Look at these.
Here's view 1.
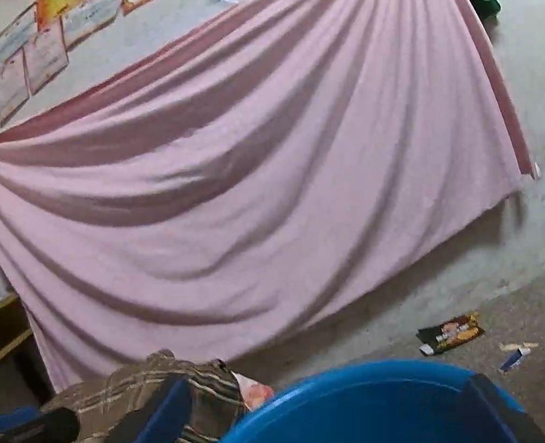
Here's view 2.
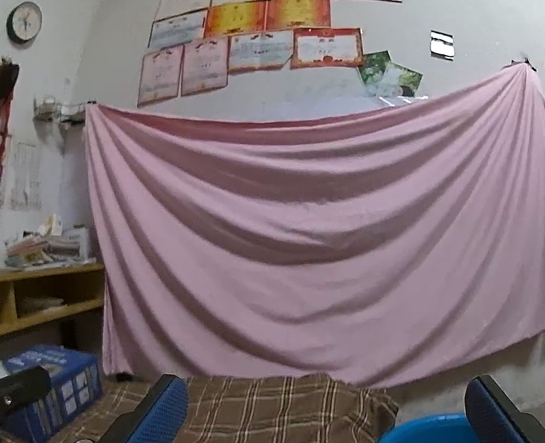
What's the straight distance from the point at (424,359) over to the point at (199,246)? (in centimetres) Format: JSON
{"result_cm": 86.0}

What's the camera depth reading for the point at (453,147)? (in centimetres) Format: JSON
{"result_cm": 106.1}

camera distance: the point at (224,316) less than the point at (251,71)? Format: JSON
{"result": true}

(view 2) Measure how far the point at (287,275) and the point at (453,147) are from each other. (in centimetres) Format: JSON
{"result_cm": 75.2}

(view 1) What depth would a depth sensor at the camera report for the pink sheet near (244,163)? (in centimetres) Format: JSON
{"result_cm": 92.1}

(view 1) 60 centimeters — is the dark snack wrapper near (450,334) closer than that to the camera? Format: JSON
{"result": false}

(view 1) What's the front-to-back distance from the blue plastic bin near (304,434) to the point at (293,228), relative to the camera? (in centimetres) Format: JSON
{"result_cm": 64.6}

